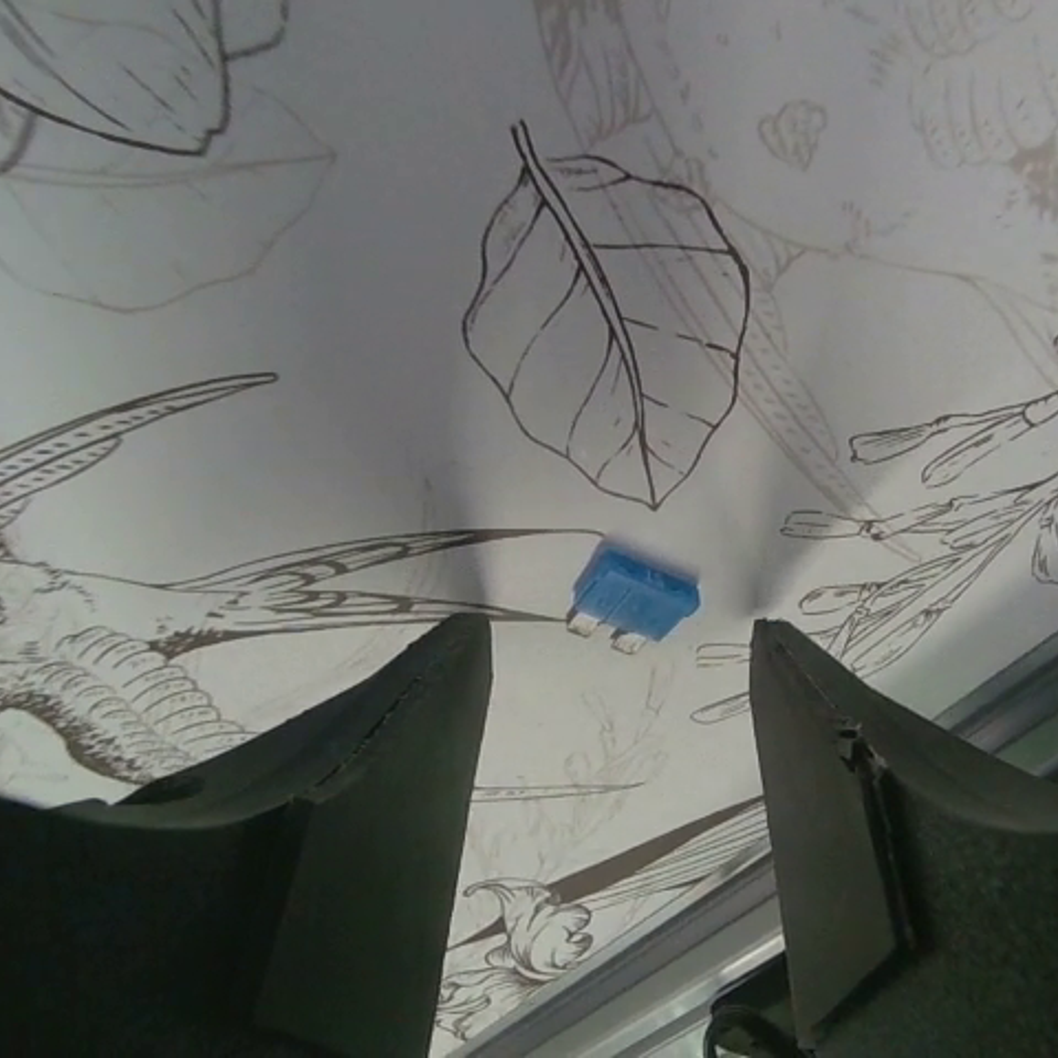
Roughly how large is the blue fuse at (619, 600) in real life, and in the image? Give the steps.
Physical size ≈ 2.0 cm
Opposite edges: (575, 583), (675, 623)
Size in the image = sqrt((675 - 575)^2 + (623 - 583)^2) = 108 px
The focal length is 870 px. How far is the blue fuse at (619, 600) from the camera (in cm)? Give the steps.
Depth = focal length * physical size / size in the image = 870 * 2.0 / 108 = 16.1 cm
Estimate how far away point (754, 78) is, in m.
0.104
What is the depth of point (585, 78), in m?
0.103
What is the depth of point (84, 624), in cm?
14.9
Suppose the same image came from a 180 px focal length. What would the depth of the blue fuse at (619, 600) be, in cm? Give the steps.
Depth = focal length * physical size / size in the image = 180 * 2.0 / 108 = 3.3 cm
